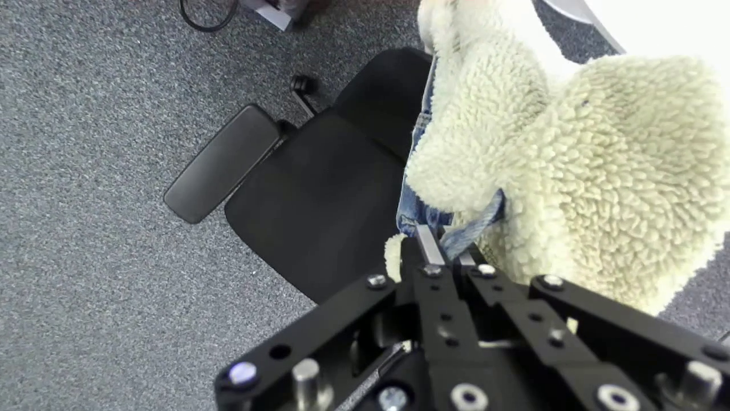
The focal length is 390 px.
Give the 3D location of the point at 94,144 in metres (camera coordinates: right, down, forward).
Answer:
(-0.943, -0.216, 1.394)

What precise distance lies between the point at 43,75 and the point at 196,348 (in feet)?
3.821

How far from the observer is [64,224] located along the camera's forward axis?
1.495m

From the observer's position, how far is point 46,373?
5.660 feet

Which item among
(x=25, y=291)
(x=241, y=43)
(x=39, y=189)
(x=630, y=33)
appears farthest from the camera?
(x=25, y=291)

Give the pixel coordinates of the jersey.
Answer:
(616, 165)

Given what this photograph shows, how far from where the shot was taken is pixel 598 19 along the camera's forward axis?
23.25 inches

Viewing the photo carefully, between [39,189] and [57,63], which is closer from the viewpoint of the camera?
[57,63]

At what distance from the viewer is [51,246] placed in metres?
1.526

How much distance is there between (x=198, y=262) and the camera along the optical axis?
153.4 centimetres

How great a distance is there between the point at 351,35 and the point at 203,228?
0.882 metres

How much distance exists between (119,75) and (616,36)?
1412 millimetres

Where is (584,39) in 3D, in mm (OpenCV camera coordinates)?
(727, -535, 1260)

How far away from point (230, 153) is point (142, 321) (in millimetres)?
1324

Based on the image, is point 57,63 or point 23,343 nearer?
point 57,63

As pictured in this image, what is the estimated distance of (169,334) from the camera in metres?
1.642

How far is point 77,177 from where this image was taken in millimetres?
1433

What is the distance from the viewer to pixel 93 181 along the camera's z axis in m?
1.438
